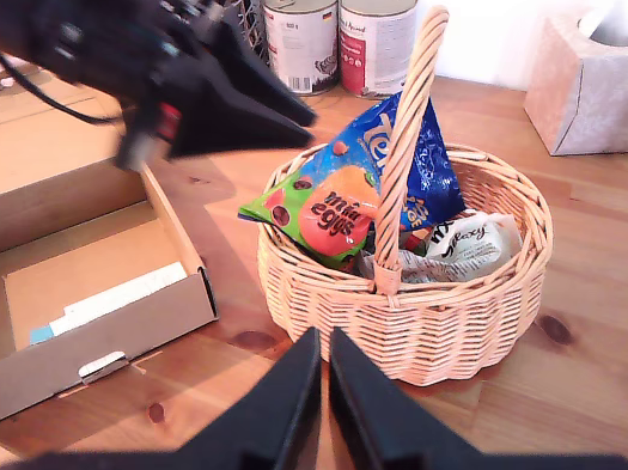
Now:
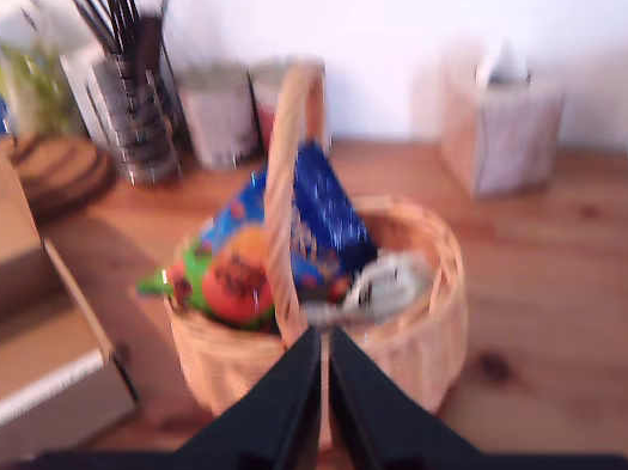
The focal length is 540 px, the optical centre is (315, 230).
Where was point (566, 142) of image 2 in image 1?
out of view
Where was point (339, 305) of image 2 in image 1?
[421, 252]
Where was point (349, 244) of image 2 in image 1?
[438, 194]
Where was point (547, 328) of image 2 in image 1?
[613, 298]
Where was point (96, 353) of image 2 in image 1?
[177, 264]
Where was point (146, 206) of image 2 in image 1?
hidden
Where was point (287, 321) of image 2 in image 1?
[384, 264]
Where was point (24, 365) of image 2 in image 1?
[110, 263]
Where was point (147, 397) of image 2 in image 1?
[223, 311]
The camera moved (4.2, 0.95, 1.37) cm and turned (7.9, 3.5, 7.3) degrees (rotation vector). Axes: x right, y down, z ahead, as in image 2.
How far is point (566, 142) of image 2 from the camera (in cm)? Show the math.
Same point in image 1: out of view, so can't triangulate
Estimated depth ~ 71.0 cm
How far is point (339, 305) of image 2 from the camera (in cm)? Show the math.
Same point in image 1: (421, 252)
Lens distortion: small
Corrected for the turn = (421, 252) rotated by (-7.9, -3.5, -7.3) degrees = (395, 315)
Disparity in x = 395 - 339 = 56 px
Pixels from centre = 395 - 315 = 80 px
Depth = (focal length * move right - pixels from centre * move ahead) / disparity = (540 * 4.2 - 80 * 1.37) / 56 = (2268 - 109.6) / 56 = 2158.4 / 56 = 38.5 cm
